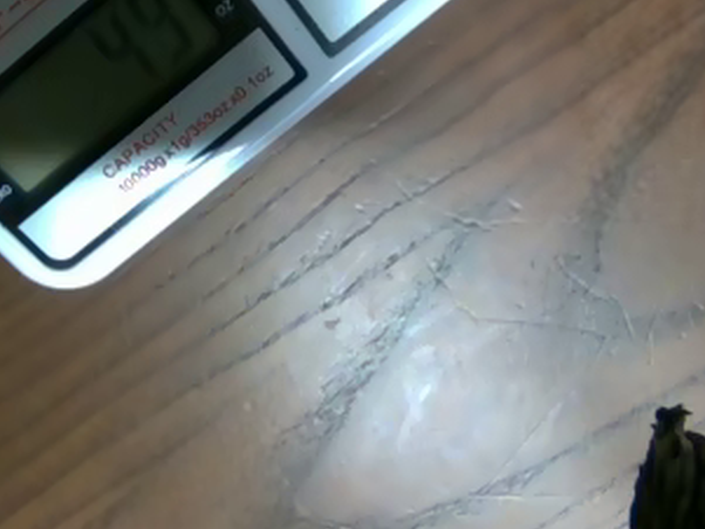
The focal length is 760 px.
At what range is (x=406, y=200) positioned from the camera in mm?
182

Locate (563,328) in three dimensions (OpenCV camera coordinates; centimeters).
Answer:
(5.3, 1.6, 20.0)

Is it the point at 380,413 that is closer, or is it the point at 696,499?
the point at 696,499

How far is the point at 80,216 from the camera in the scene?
0.502 feet

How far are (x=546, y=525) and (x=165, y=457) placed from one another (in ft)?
0.348

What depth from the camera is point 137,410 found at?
187 mm

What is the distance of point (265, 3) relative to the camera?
0.146 metres

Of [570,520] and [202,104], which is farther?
[570,520]

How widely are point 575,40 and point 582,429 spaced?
0.101 m

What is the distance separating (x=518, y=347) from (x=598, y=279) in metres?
0.026

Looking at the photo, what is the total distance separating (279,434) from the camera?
0.196m

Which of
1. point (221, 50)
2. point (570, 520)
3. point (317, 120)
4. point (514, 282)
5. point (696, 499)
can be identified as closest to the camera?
point (696, 499)

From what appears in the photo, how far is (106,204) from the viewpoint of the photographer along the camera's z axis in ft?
0.504

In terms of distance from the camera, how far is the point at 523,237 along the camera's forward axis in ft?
0.625

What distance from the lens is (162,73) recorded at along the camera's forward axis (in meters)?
0.146

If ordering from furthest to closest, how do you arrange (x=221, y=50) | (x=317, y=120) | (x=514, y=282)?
1. (x=514, y=282)
2. (x=317, y=120)
3. (x=221, y=50)

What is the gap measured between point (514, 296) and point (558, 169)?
33 millimetres

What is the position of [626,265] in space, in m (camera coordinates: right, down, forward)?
(0.068, 0.000, 0.198)

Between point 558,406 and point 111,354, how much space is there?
4.55 inches

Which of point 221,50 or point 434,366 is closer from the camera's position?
point 221,50

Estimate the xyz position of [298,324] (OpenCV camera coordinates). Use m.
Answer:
(-0.014, 0.014, 0.188)

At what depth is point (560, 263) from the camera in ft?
0.638
